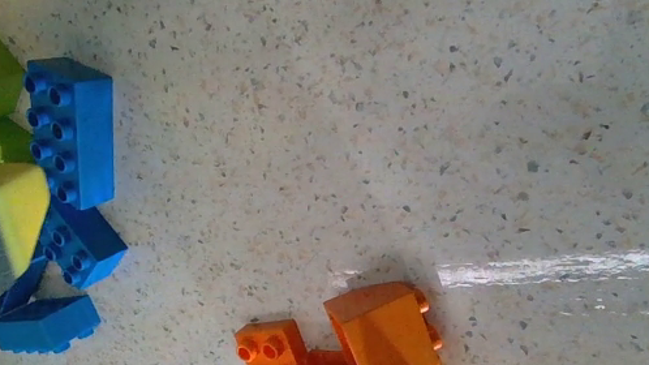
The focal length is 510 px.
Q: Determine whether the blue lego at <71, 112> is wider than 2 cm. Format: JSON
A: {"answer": true}
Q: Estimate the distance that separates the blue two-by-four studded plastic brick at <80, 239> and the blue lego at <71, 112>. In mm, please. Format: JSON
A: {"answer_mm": 67}
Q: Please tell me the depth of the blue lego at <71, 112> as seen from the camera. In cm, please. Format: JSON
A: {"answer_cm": 22.2}
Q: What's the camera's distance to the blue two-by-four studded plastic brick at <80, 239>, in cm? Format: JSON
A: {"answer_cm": 25.6}
